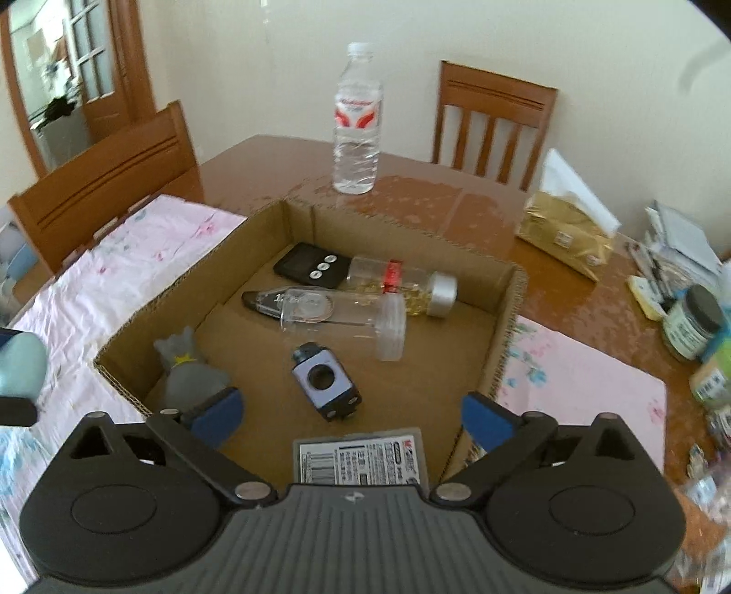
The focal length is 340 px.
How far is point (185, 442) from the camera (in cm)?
7.1
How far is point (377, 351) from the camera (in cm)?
25.0
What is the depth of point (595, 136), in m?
0.788
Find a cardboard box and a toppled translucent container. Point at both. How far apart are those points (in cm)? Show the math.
Cardboard box: pixel (455, 355), depth ≈ 27.6 cm
Toppled translucent container: pixel (430, 294), depth ≈ 27.4 cm
Difference across the image ≈ 5.6 cm
Depth difference = 27.6 - 27.4 = 0.2 cm
Total distance = √(difference across the image² + depth difference²) = √(5.6² + 0.2²) = 5.6 cm
